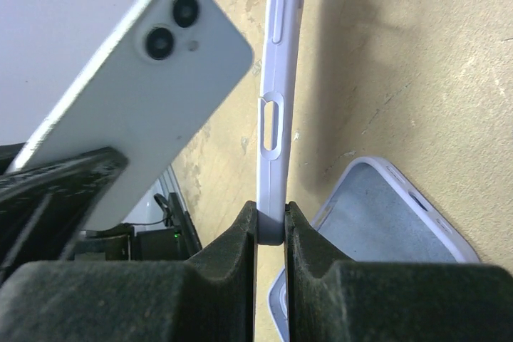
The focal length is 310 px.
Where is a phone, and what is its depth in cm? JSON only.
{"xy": [161, 74], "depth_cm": 14.5}
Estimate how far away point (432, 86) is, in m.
0.132
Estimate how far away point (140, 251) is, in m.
0.409
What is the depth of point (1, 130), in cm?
51.8
